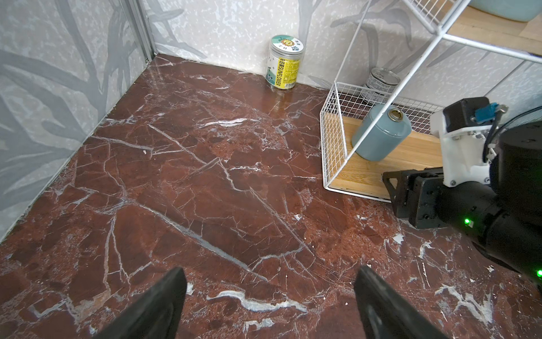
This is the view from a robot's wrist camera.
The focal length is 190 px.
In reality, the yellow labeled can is 2.9 inches wide.
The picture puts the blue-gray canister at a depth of 12.7 inches.
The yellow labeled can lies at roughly 16.6 inches from the camera.
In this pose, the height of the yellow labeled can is 3.4 inches.
